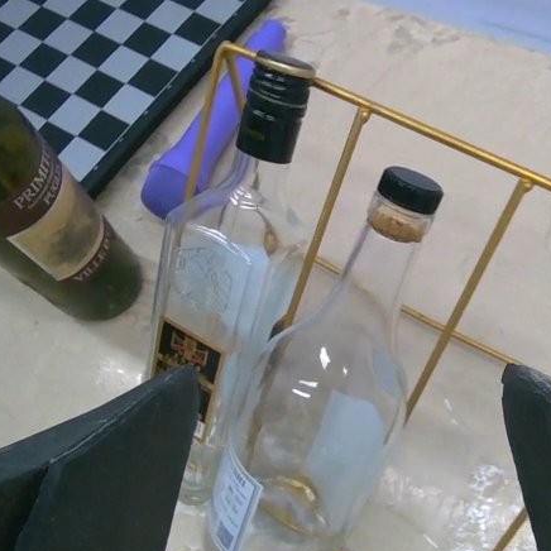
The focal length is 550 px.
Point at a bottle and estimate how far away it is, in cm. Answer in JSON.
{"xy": [314, 432], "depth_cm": 27.6}
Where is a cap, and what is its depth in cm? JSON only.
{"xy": [407, 188], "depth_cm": 23.1}
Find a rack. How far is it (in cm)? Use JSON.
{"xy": [367, 108], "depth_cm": 26.4}
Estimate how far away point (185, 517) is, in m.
0.393
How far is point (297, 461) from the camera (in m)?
0.278
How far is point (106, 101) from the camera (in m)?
0.507
